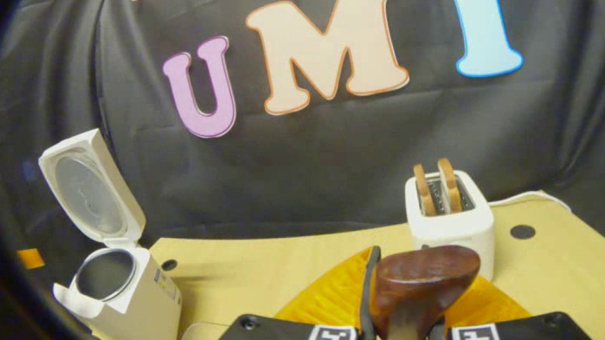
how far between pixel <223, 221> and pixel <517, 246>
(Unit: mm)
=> 823 mm
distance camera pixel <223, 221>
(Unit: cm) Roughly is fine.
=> 89 cm
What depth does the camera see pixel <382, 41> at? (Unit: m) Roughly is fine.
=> 0.57 m
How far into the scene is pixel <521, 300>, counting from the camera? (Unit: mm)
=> 296 mm
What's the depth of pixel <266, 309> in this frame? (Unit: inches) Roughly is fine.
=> 19 in
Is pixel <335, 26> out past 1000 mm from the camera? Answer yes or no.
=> no
